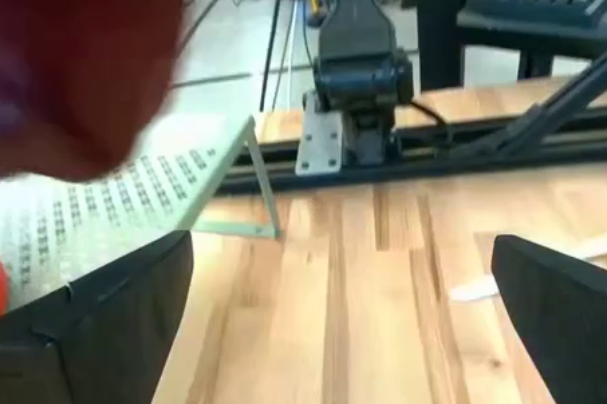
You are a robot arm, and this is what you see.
whats the distance to the blurred red mass at (20, 39) from the gripper fingers
A. 8.1 centimetres B. 5.7 centimetres
A
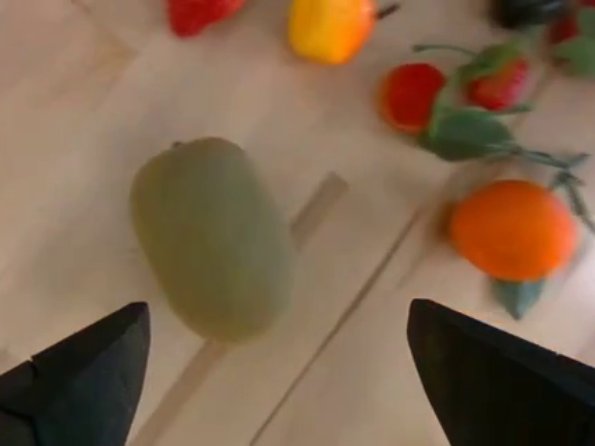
whats the distance to the orange from the gripper fingers
A. 11.3 centimetres B. 20.5 centimetres
A
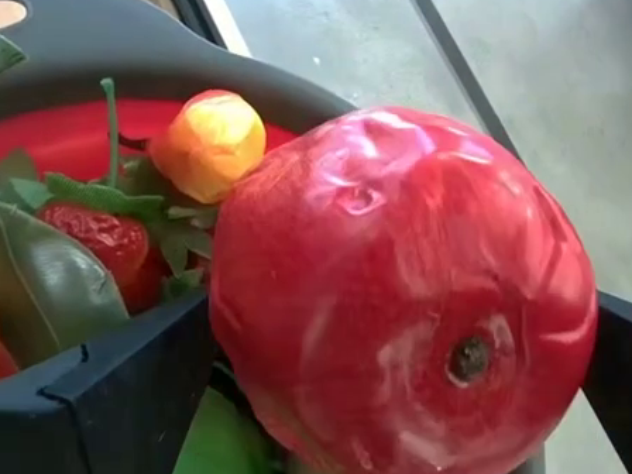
whats the distance to the strawberry at (106, 240) from the gripper fingers
A. 7.2 centimetres B. 3.3 centimetres
A
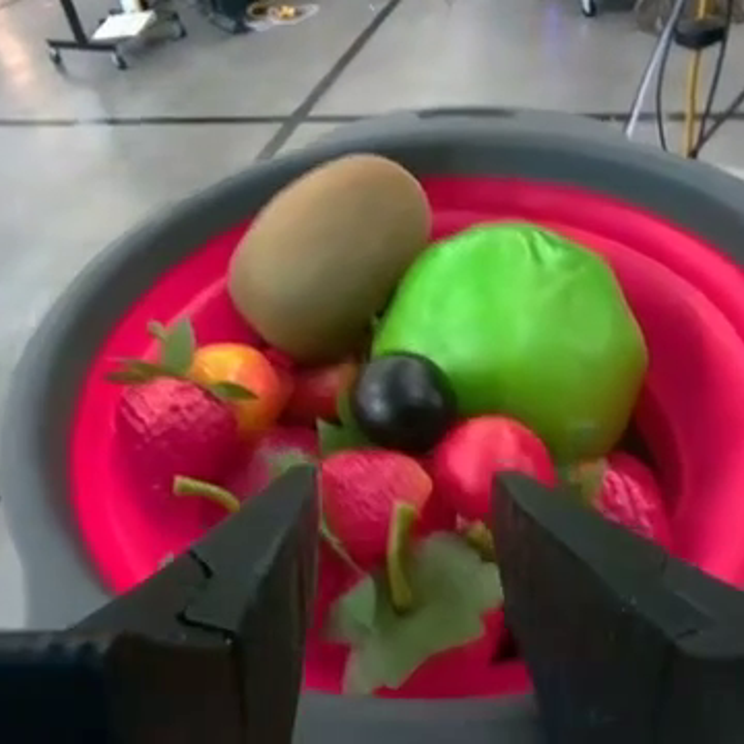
whats the distance to the bright green fruit from the gripper fingers
A. 11.2 centimetres B. 7.1 centimetres C. 17.6 centimetres
B
